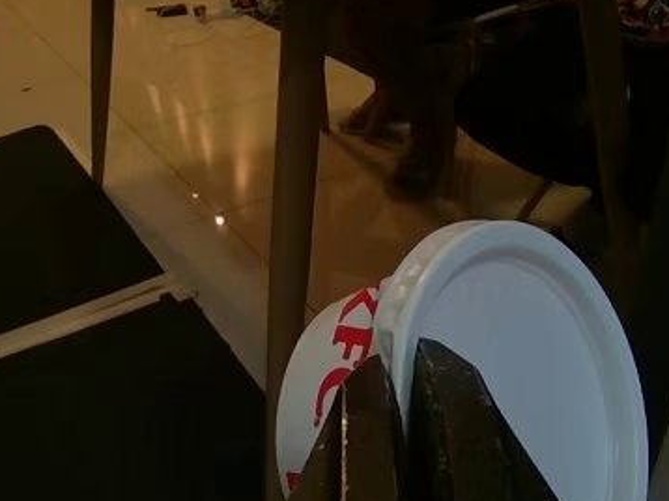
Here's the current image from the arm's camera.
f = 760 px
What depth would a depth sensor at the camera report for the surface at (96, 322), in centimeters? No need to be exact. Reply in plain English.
Somewhere near 135 centimeters.
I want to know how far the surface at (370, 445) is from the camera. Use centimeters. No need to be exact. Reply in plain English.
Close to 8 centimeters.
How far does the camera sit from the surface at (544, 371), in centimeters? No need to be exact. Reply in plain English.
I'd estimate 14 centimeters.
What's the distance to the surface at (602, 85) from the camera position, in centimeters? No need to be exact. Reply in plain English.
Depth: 99 centimeters.
